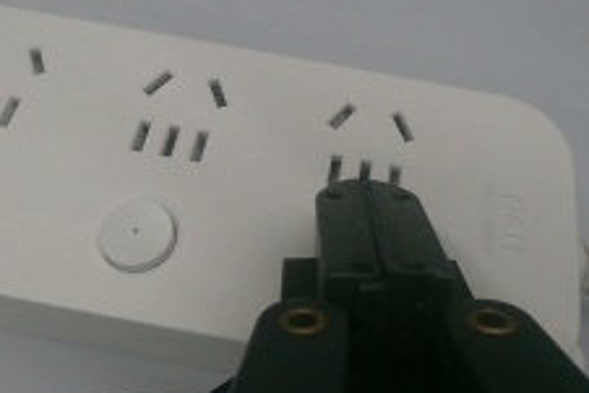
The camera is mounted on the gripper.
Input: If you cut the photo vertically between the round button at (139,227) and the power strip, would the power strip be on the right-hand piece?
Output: No
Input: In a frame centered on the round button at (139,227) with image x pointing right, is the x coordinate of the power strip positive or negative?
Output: Negative
